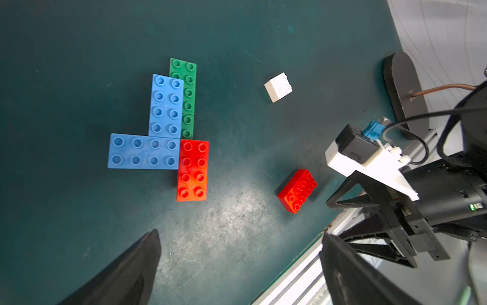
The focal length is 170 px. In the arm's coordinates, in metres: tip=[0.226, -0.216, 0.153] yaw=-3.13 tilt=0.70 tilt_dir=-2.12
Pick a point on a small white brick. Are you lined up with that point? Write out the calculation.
Small white brick: at (278, 87)
Where the gripper would land if lowered straight down: (198, 201)
Offset right in the picture ≈ 0.117 m
Offset up in the picture ≈ 0.159 m
Picture right, in the arm's axes = (cos(yaw), sin(yaw)) = (cos(-3.13), sin(-3.13)) = (-1.000, -0.012)
Picture up, in the arm's axes = (-sin(yaw), cos(yaw)) = (0.012, -1.000)
Move = offset right × picture right + offset up × picture up = 0.117 × (-1.000, -0.012) + 0.159 × (0.012, -1.000) = (-0.115, -0.160) m
Target = tip + move = (0.226, -0.216) + (-0.115, -0.160) = (0.111, -0.376) m
Length of the move = √((-0.115)² + (-0.160)²) = 0.197 m
Lined up (within 0.02 m)? 0.197 ≥ 0.02, so no
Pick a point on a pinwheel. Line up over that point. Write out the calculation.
Pinwheel: at (168, 132)
Where the gripper would land if lowered straight down: (198, 201)
Offset right in the picture ≈ -0.039 m
Offset up in the picture ≈ 0.076 m
Picture right, in the arm's axes = (cos(yaw), sin(yaw)) = (cos(-3.13), sin(-3.13)) = (-1.000, -0.012)
Picture up, in the arm's axes = (-sin(yaw), cos(yaw)) = (0.012, -1.000)
Move = offset right × picture right + offset up × picture up = -0.039 × (-1.000, -0.012) + 0.076 × (0.012, -1.000) = (0.040, -0.076) m
Target = tip + move = (0.226, -0.216) + (0.040, -0.076) = (0.266, -0.292) m
Length of the move = √(0.040² + (-0.076)²) = 0.086 m
Lined up already (within 0.02 m)? 0.086 ≥ 0.02, so no
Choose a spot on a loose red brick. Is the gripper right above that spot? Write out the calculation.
Loose red brick: at (297, 191)
Where the gripper would land if lowered straight down: (198, 201)
Offset right in the picture ≈ 0.150 m
Offset up in the picture ≈ 0.007 m
Picture right, in the arm's axes = (cos(yaw), sin(yaw)) = (cos(-3.13), sin(-3.13)) = (-1.000, -0.012)
Picture up, in the arm's axes = (-sin(yaw), cos(yaw)) = (0.012, -1.000)
Move = offset right × picture right + offset up × picture up = 0.150 × (-1.000, -0.012) + 0.007 × (0.012, -1.000) = (-0.150, -0.009) m
Target = tip + move = (0.226, -0.216) + (-0.150, -0.009) = (0.076, -0.225) m
Length of the move = √((-0.150)² + (-0.009)²) = 0.150 m
Lined up (within 0.02 m)? 0.150 ≥ 0.02, so no
